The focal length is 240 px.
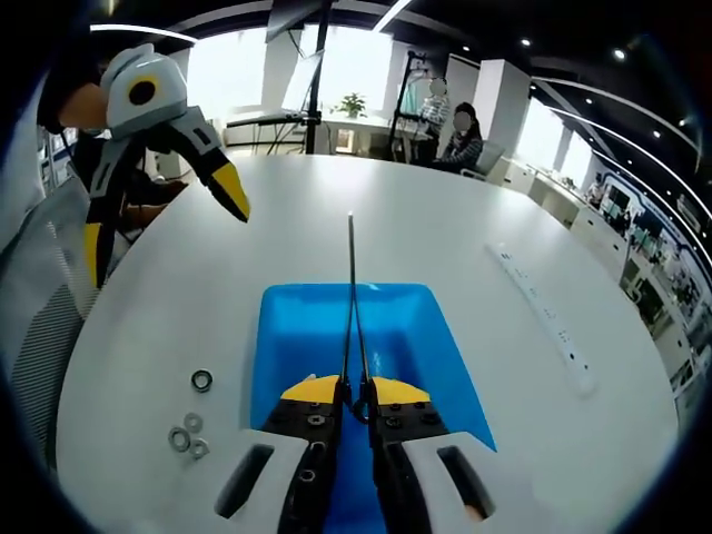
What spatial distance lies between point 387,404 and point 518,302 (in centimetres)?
26.7

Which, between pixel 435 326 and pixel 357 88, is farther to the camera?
pixel 357 88

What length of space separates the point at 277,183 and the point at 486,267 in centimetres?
40.5

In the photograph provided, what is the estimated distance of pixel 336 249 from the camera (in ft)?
0.928

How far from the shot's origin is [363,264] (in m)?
0.268

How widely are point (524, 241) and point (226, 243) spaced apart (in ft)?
1.774

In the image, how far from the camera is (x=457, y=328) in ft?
0.701

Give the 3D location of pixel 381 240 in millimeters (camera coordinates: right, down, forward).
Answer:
(31, -42, 312)

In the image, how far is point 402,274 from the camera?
0.868 ft

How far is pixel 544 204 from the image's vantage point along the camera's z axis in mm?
2209

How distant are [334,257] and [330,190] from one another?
0.203m

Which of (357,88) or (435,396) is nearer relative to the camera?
(435,396)

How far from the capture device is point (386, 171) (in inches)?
22.77

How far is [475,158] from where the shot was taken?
168.3 cm

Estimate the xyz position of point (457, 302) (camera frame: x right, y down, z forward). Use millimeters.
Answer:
(111, 33, 242)

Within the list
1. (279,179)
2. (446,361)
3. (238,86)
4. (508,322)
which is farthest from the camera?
(238,86)

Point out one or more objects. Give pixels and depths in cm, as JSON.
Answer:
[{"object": "tweezers", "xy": [353, 289], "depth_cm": 16.5}, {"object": "container", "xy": [295, 335], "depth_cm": 17.5}, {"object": "washers", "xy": [187, 437], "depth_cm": 9.9}]

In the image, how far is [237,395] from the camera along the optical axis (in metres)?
0.136
